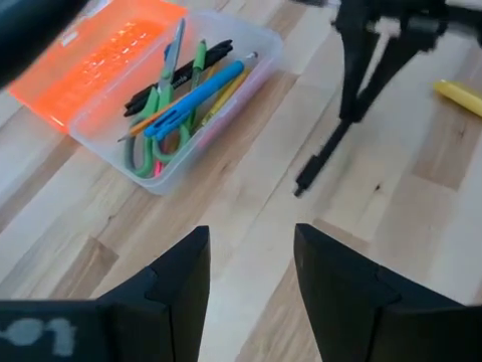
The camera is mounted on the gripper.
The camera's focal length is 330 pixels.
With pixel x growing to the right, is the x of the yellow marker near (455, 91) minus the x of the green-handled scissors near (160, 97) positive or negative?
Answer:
Positive
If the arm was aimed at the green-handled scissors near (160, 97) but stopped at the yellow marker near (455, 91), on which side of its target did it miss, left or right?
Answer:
Right
